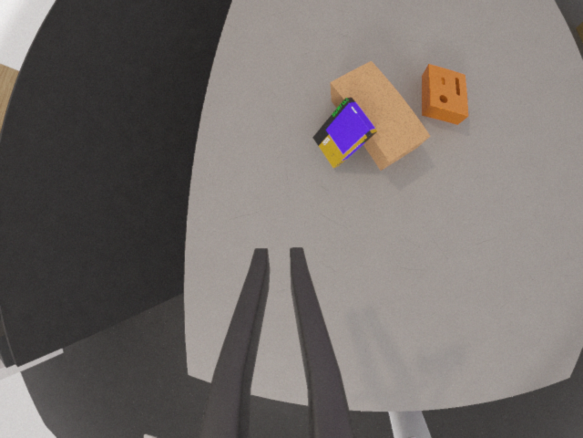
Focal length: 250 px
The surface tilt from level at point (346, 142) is 51 degrees.
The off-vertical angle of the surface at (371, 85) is 90 degrees.
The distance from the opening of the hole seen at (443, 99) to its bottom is 1.1 cm.
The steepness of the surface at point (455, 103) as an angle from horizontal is 0 degrees.
